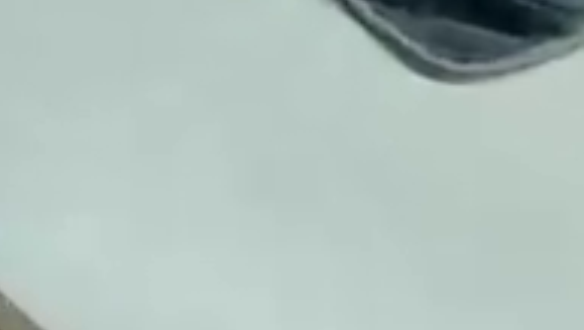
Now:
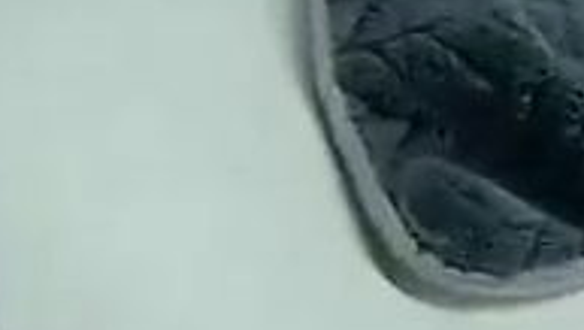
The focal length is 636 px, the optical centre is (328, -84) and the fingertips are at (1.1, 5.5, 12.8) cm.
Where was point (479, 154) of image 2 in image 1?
[451, 9]
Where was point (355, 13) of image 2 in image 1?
out of view
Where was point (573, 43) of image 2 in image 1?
out of view
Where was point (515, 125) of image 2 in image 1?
out of view
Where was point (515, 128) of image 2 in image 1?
out of view
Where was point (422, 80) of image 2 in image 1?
out of view
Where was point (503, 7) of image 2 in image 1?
out of view
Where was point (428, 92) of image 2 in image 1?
out of view
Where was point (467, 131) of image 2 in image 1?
out of view
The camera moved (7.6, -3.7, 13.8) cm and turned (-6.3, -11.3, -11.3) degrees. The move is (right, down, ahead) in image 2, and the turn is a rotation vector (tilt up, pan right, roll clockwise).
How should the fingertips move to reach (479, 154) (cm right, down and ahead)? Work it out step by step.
Same point in image 1: (451, 9)
Lens distortion: large, but it has little effect on this depth
Without the rotation = (451, 9) rotated by (6.3, 11.3, 11.3) degrees = (570, -22)
Parallax in y = -22 - 154 = -176 px
Pixels from centre = -22 - (-84) = 62 px
Depth = (focal length · move down - pixels from centre · move ahead) / parallax = (636 · (-3.7) - 62 · 13.8) / (-176) = (-2353.2 - 855.6) / (-176) = -3208.8 / (-176) = 18.2 cm
Right of the camera ≈ 4.6 cm
Down from the camera ≈ 7.3 cm
Offset = (right, down, depth) - fingertips = (4.6, 7.3, 18.2) - (1.1, 5.5, 12.8) = (3.5, 1.8, 5.4) cm
Between the fingers? no
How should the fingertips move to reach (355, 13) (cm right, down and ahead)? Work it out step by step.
Same point in image 1: out of view, so can't triangulate
Estimated depth ≈ 21.5 cm
Right of the camera = (x - centre x) · depth / focal length = (355 - 328) · 21.5 / 636 = 0.9 cm
Down from the camera = (y - centre y) · depth / focal length = (13 - (-84)) · 21.5 / 636 = 3.3 cm
Offset = (right, down, depth) - fingertips = (0.9, 3.3, 21.5) - (1.1, 5.5, 12.8) = (-0.2, -2.2, 8.7) cm
Between the fingers? no
